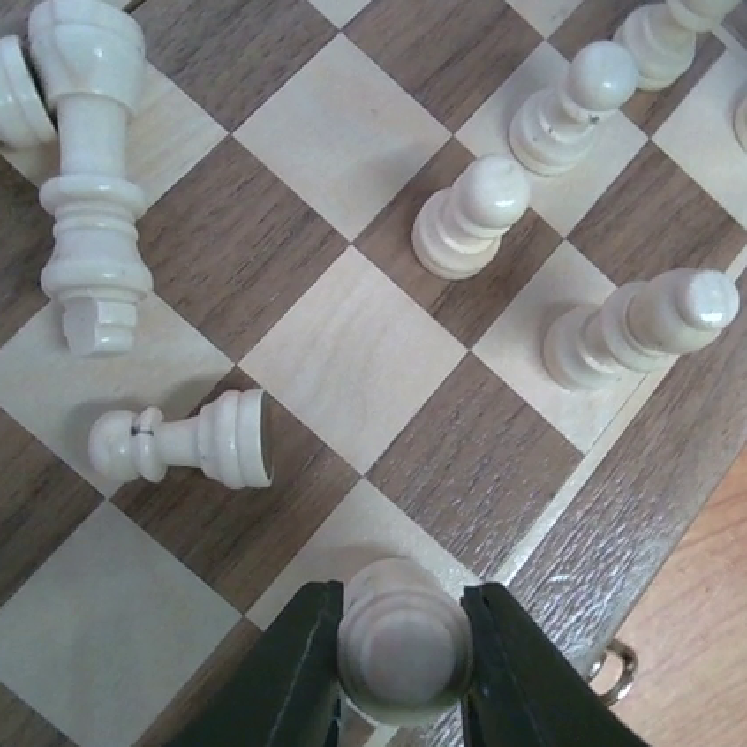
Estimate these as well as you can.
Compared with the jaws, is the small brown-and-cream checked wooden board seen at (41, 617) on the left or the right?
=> Left
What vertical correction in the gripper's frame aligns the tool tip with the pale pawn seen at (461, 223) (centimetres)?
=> Up by 4.7 centimetres
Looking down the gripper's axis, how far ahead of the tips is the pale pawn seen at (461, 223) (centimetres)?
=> 4.0 centimetres
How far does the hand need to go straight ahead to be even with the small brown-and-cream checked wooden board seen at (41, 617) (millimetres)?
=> 11 millimetres
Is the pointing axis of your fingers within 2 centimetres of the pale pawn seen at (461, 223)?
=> No
